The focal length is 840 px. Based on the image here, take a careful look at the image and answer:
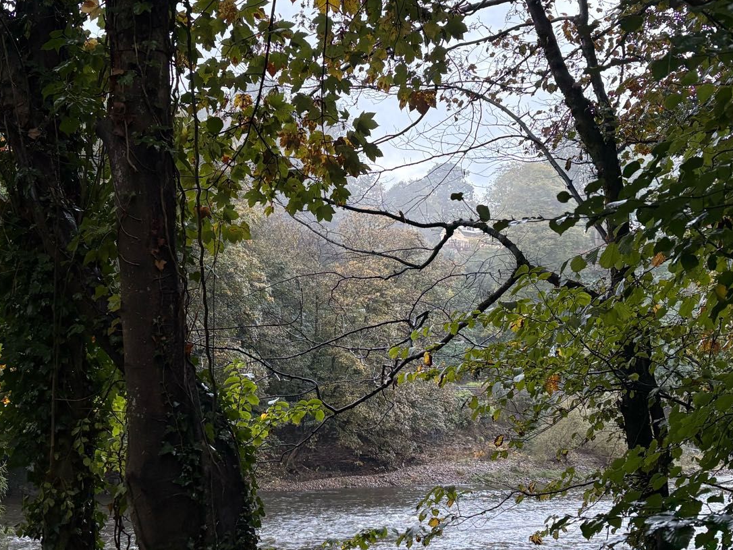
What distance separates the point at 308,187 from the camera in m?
4.03

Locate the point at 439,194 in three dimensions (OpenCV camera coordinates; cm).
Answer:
(80, -91, 949)

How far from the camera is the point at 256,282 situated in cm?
2013

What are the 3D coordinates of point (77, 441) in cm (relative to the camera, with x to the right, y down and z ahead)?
(-121, 70, 343)

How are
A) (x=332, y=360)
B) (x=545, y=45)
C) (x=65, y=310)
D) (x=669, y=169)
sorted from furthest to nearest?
1. (x=332, y=360)
2. (x=545, y=45)
3. (x=65, y=310)
4. (x=669, y=169)

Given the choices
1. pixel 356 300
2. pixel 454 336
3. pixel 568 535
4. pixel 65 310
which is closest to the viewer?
pixel 65 310

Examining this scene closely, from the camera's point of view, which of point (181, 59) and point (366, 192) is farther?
point (366, 192)

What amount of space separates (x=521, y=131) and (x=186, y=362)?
13.4 feet

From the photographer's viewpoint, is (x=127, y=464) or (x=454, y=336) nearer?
(x=127, y=464)

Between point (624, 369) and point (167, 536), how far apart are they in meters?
2.97

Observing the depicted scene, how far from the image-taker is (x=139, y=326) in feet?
9.64

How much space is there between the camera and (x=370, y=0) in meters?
3.47

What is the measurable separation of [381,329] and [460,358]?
51.0 ft

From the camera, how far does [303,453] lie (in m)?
22.0

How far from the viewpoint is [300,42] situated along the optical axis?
3.68 m

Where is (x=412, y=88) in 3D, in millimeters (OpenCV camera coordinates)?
(213, -898, 4082)

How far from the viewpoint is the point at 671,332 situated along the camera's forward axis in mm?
4568

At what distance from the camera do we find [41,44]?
3593 mm

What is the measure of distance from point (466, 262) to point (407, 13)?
3.90 meters

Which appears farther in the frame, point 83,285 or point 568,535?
point 568,535

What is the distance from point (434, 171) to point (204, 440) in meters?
3.70

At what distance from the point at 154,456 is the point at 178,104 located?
53.2 inches

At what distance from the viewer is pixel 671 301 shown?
147 inches
